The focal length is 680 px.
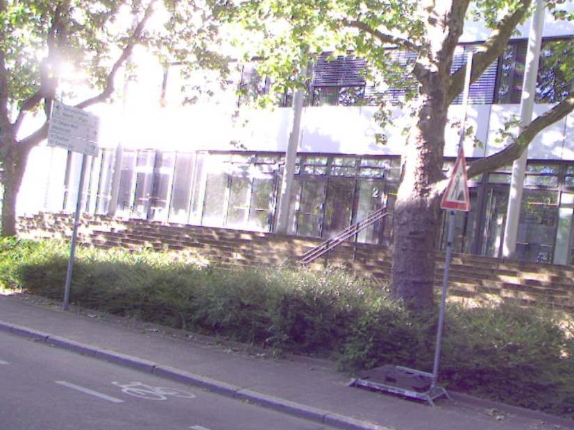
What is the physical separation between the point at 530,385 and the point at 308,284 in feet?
11.9

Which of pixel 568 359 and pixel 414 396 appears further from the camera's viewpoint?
pixel 568 359

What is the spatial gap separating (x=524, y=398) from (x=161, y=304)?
20.8ft

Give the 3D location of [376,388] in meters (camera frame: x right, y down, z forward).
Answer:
(1.11, 2.06, 8.26)

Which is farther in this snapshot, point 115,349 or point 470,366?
point 115,349

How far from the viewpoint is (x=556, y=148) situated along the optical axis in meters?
20.6

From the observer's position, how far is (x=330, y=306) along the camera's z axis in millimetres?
9721

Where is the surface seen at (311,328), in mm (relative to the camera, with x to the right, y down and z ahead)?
(368, 1600, 9983)

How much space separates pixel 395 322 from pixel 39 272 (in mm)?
7903

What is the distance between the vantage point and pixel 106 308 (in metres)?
12.5

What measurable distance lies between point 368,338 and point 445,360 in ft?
3.71

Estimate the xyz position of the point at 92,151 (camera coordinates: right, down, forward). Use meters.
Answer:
(-3.51, -1.10, 13.04)

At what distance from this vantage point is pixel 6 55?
60.8 ft

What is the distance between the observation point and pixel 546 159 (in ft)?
67.9

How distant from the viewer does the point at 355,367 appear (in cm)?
917

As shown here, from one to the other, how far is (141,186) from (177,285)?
27.6 m

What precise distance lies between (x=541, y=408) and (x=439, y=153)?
12.3ft

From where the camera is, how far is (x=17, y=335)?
10476 millimetres

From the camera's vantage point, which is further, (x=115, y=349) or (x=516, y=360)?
(x=115, y=349)

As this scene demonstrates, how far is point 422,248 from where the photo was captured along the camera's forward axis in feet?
31.5

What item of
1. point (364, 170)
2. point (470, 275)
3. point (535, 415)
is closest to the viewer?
point (535, 415)

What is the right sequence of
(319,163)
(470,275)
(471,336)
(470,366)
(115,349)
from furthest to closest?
1. (319,163)
2. (470,275)
3. (115,349)
4. (471,336)
5. (470,366)

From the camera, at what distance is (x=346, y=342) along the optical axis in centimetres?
954
